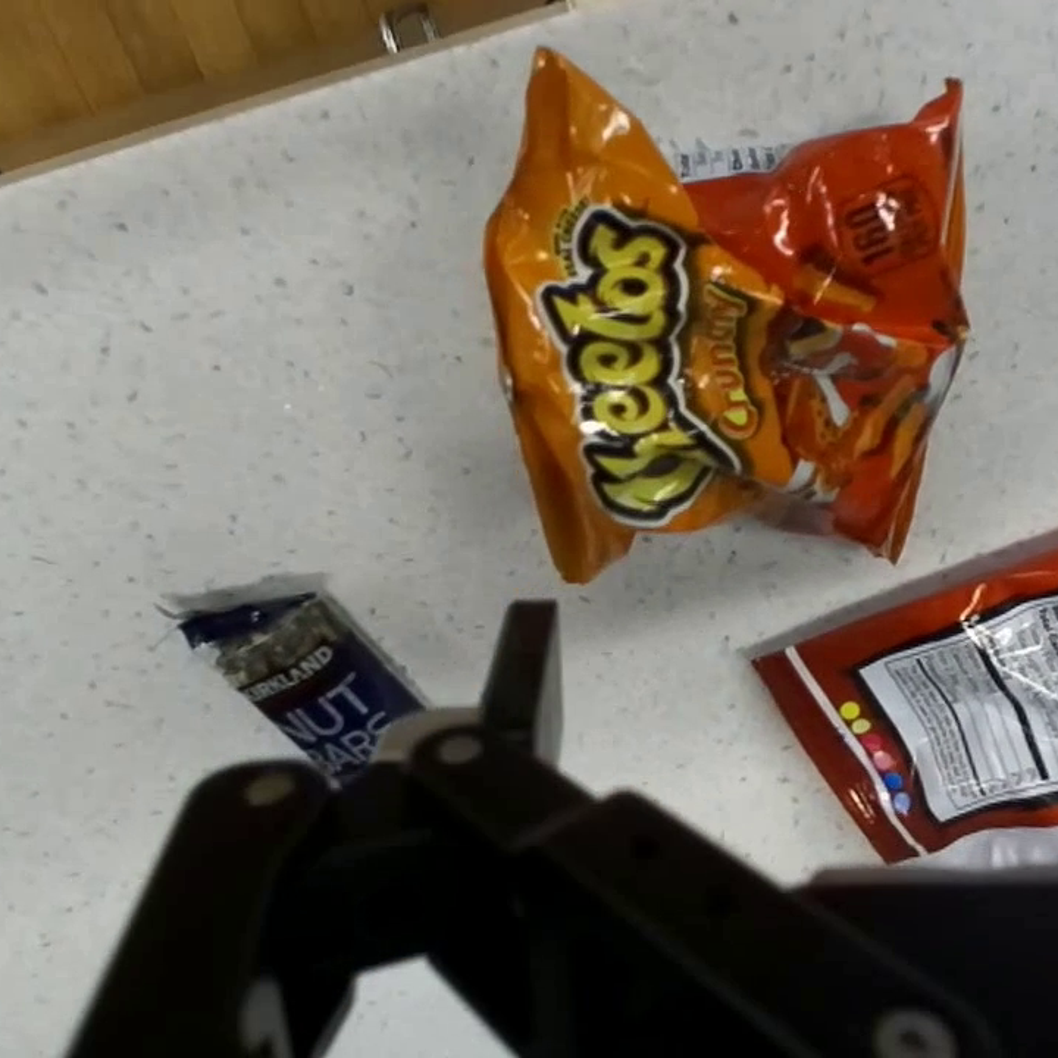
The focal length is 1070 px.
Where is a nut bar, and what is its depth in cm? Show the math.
Location: (310, 678)
Edges: (248, 700), (342, 605)
Apparent size = √((342 - 248)² + (700 - 605)²) = 134 px
Physical size ≈ 3.5 cm
Distance from the camera = focal length · physical size / apparent size = 1070 · 3.5 / 134 = 27.9 cm
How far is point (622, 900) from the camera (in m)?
0.083
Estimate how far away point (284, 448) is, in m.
0.274
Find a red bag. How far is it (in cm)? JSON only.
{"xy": [1024, 689], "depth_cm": 28.7}
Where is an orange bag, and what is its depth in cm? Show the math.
Location: (717, 346)
Edges: (494, 317), (963, 303)
Apparent size = √((963 - 494)² + (317 - 303)²) = 469 px
Physical size ≈ 9.9 cm
Distance from the camera = focal length · physical size / apparent size = 1070 · 9.9 / 469 = 22.6 cm
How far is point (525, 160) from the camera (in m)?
0.201
